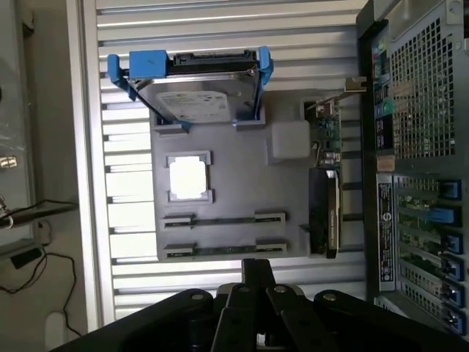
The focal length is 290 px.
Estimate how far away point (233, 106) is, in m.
0.29
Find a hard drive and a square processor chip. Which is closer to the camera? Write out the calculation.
Hard drive: at (198, 99), depth ≈ 25.7 cm
Square processor chip: at (188, 177), depth ≈ 34.5 cm
Compare the depths: 25.7 < 34.5
Answer: hard drive
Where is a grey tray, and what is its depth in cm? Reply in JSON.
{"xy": [242, 184], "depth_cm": 35.7}
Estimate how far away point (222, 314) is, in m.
0.09
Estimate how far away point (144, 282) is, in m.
0.37
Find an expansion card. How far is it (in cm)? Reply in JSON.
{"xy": [326, 191], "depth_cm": 28.5}
